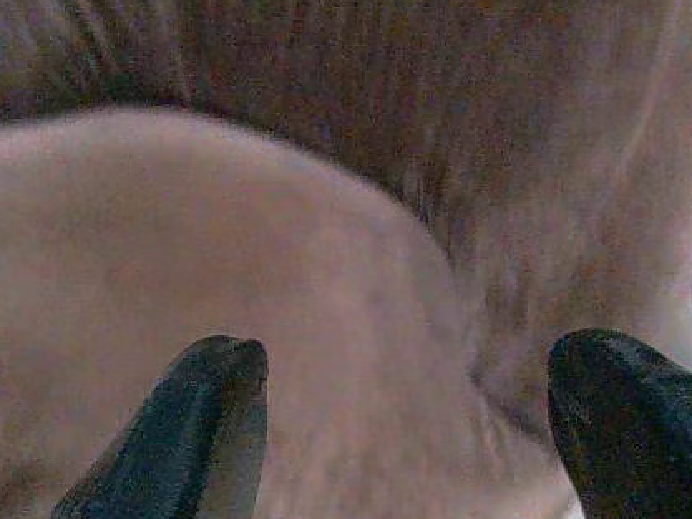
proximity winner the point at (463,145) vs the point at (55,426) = the point at (55,426)
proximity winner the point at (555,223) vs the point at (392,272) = the point at (555,223)
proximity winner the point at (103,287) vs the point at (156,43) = the point at (103,287)
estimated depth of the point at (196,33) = 30.2 inches
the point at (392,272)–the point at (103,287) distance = 10.3 inches
